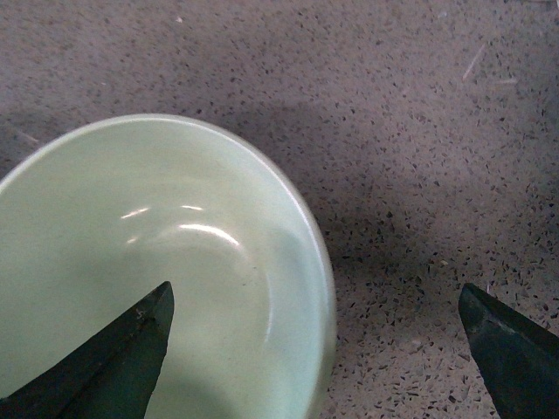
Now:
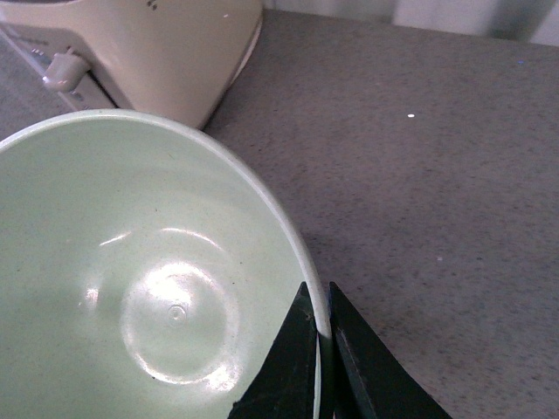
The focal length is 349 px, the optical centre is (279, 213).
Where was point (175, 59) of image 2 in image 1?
out of view
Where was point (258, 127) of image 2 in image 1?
out of view
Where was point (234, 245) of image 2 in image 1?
moved
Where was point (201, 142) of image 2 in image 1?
moved
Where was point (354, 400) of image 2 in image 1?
on the gripper
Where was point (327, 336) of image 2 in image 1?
on the gripper
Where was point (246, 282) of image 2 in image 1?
moved
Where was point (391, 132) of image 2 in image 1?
out of view
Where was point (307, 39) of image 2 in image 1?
out of view
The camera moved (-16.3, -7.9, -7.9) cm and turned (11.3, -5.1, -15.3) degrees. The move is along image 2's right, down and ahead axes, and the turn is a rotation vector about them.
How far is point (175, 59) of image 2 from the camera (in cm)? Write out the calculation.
Same point in image 1: out of view, so can't triangulate
Depth: about 26.8 cm
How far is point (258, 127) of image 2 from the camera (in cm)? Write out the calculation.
Same point in image 1: out of view, so can't triangulate
Depth: about 34.8 cm
